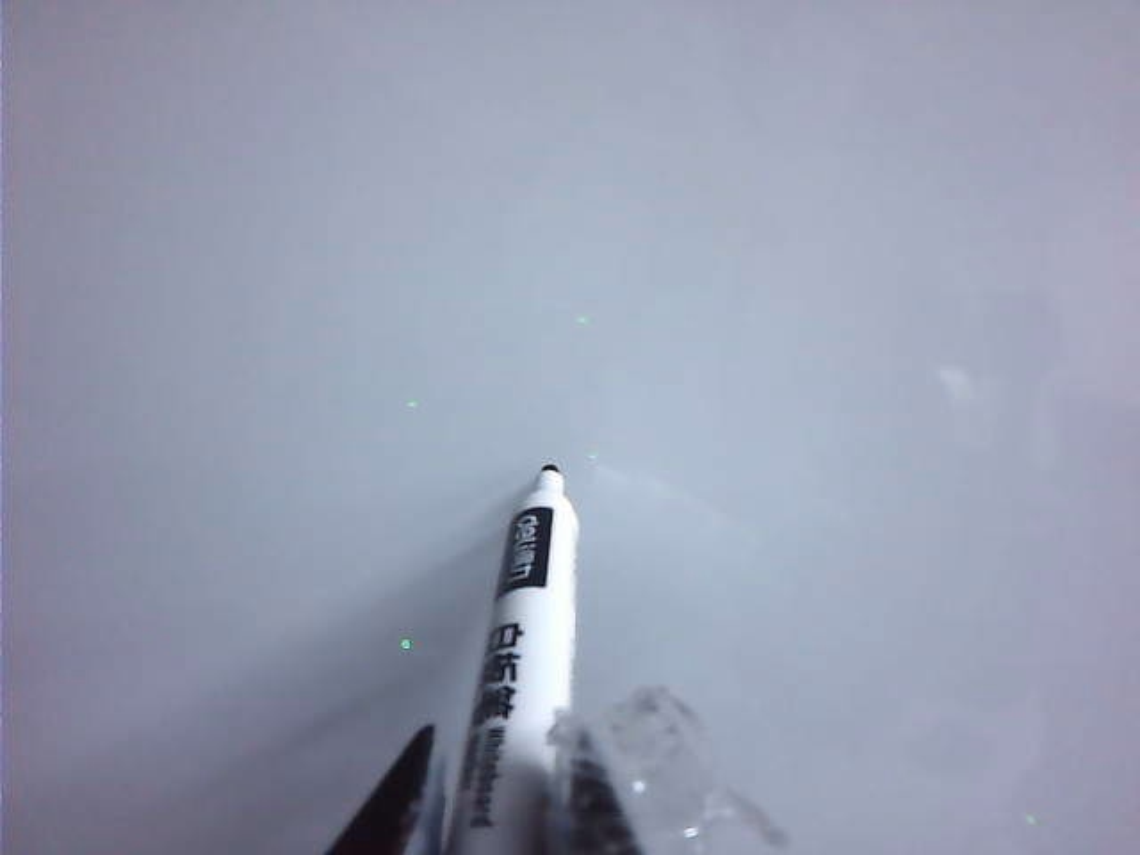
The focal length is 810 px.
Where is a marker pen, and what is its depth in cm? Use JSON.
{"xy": [528, 654], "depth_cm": 11.9}
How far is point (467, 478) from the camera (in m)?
0.205
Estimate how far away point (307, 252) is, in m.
0.205
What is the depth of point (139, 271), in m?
0.204
